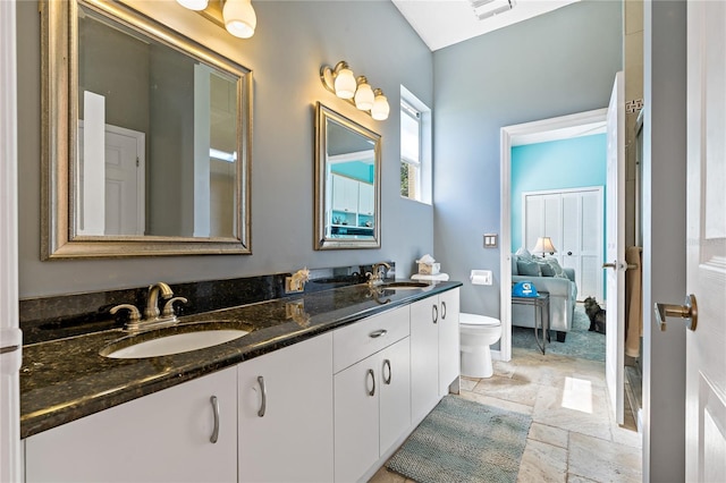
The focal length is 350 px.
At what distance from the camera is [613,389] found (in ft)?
7.17

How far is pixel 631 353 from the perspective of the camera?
2.31m

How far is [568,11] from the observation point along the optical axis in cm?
290

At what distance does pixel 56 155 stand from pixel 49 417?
2.52 ft

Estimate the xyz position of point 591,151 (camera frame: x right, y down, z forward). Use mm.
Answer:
(3755, -1482, 5684)

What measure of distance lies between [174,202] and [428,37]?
9.79 ft

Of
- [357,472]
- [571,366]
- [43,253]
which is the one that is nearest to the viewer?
[43,253]

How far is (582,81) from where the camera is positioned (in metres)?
2.85

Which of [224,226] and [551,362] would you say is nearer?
[224,226]

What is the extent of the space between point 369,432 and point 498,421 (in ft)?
3.35

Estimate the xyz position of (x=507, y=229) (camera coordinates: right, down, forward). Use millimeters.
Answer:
(1326, -109, 3172)

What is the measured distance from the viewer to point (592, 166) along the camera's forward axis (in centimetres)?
570

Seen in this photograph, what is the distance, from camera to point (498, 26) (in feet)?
10.4

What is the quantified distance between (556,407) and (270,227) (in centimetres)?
213

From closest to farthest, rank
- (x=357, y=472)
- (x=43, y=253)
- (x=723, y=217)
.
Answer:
(x=723, y=217), (x=43, y=253), (x=357, y=472)

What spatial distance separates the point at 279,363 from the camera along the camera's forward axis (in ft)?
3.37

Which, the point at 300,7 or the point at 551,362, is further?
the point at 551,362

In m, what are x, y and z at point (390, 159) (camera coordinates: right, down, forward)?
(0.22, -0.66, 2.77)

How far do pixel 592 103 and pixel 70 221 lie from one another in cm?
343

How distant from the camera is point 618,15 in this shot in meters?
2.74

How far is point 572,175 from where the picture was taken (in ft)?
19.3

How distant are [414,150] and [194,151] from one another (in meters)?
2.40

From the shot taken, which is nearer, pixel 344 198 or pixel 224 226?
pixel 224 226
